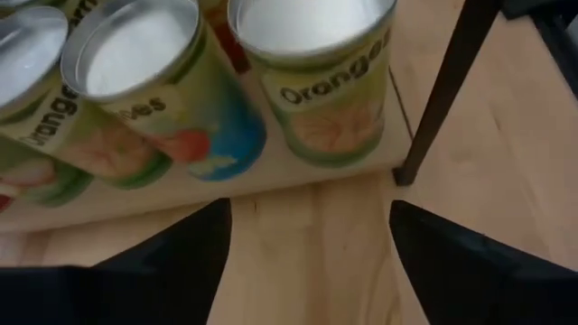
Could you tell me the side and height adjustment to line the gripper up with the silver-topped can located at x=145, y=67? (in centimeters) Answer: 7.4 cm to the left, 5.2 cm up
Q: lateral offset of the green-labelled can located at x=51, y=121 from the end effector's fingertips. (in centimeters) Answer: 12.7 cm to the left
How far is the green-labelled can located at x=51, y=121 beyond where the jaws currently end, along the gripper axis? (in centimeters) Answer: 4.2 cm
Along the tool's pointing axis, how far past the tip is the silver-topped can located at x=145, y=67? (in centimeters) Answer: 3.8 cm
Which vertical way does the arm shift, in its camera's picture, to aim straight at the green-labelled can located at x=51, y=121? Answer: up
